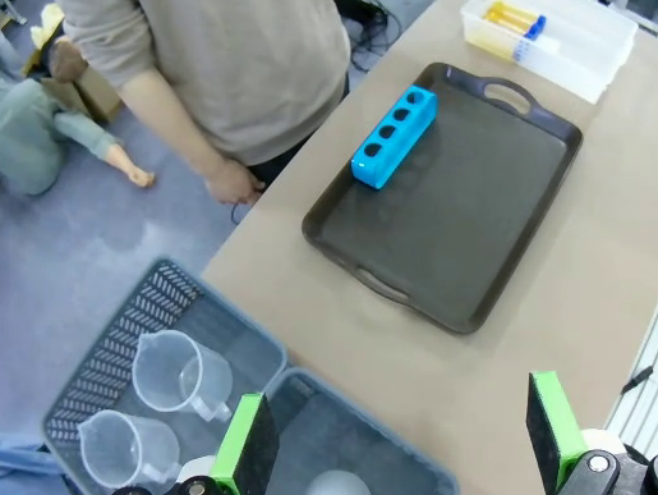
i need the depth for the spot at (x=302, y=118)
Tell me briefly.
The spot at (x=302, y=118) sits about 0.81 metres away.
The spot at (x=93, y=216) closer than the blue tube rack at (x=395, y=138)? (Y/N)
N.
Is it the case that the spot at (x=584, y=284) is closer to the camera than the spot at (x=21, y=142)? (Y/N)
Y.
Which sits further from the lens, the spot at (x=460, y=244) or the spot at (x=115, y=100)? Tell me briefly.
The spot at (x=115, y=100), by depth.
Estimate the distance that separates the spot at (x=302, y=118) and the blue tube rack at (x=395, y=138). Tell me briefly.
I get 0.23 metres.
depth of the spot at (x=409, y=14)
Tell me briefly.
I'd say 2.09 metres.
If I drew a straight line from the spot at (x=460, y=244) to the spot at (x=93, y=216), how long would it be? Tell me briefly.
Looks like 1.83 metres.
